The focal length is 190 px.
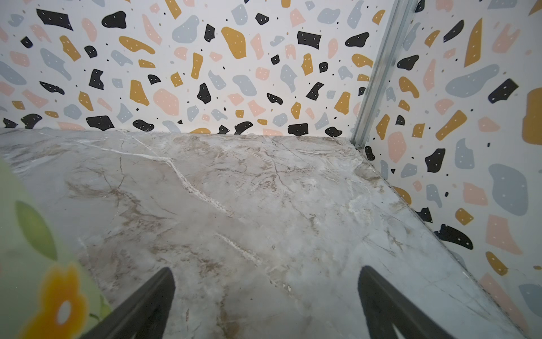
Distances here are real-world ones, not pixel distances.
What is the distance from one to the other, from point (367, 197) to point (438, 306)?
0.151 m

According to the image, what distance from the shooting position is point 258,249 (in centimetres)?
22.8

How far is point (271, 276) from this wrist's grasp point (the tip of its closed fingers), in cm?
12.4

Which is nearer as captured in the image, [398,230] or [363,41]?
[398,230]

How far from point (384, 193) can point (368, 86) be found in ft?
0.880

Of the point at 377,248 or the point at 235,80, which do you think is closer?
the point at 377,248

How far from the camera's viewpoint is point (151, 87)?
0.436 m

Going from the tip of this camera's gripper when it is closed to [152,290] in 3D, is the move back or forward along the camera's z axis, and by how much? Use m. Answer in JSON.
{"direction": "back", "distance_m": 0.017}

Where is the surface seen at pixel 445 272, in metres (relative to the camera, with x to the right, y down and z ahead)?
(0.210, 0.114, 0.222)

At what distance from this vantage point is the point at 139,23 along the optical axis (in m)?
0.374

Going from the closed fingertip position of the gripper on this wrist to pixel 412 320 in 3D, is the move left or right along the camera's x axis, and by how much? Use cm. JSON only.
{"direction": "right", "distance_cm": 4.8}

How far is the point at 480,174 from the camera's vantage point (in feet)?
0.874

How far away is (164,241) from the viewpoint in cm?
22.6

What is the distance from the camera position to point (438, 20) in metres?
0.328

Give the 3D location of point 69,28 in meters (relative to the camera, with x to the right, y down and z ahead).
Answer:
(-0.386, -0.256, 0.369)

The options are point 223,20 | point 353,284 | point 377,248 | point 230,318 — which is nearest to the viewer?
point 230,318

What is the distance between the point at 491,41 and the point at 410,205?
26.0 centimetres

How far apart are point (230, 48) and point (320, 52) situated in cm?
19.9

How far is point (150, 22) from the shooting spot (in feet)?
1.231

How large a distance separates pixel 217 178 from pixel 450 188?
382mm

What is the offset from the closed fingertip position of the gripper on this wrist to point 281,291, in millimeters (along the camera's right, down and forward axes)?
(16, 67, 98)

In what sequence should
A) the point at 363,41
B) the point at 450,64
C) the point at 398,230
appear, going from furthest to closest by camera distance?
the point at 363,41 > the point at 450,64 > the point at 398,230

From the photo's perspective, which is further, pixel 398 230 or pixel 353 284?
pixel 398 230

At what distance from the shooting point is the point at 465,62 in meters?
0.290

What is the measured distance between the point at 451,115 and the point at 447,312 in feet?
0.887

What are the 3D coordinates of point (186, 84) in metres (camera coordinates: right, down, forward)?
(-0.187, -0.182, 0.438)

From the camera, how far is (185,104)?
0.462 m
